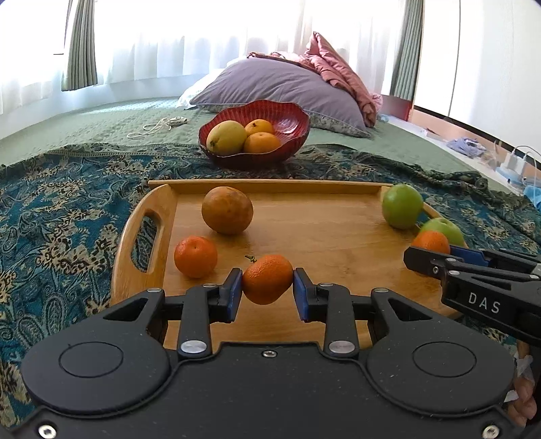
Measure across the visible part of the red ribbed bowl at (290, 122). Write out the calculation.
Physical size ≈ 21.1 cm
Edge pixels: (199, 141), (309, 128)
Size in pixels = √((309 - 199)² + (141 - 128)²) = 111 px
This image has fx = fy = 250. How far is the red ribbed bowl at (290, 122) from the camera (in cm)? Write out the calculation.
Depth = focal length · physical size / size in pixels = 250 · 21.1 / 111 = 47.5 cm
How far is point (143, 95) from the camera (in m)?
1.369
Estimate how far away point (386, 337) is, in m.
0.061
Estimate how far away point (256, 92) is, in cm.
85.6
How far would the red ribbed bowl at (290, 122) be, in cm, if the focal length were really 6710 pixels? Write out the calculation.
Depth = focal length · physical size / size in pixels = 6710 · 21.1 / 111 = 1275.5 cm
